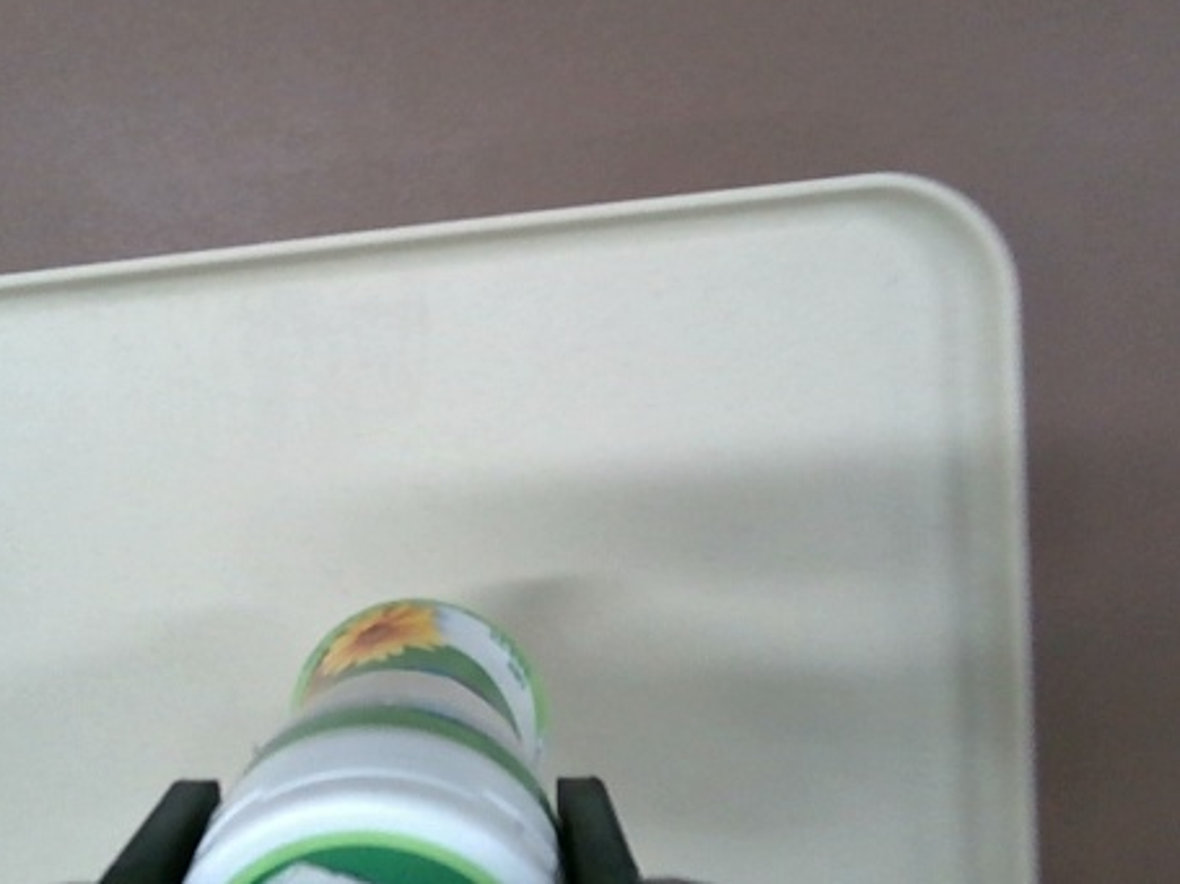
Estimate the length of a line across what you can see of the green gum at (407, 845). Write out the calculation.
True size: about 4.5 cm
Edge pixels: (200, 845), (556, 845)
Apparent size = 556 - 200 = 356 px
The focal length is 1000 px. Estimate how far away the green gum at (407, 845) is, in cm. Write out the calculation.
Depth = focal length * true size / apparent size = 1000 * 4.5 / 356 = 12.6 cm
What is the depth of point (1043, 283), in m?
0.259
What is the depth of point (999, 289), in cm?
25.0
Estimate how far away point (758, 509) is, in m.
0.269
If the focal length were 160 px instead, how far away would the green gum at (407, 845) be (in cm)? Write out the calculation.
Depth = focal length * true size / apparent size = 160 * 4.5 / 356 = 2.0 cm
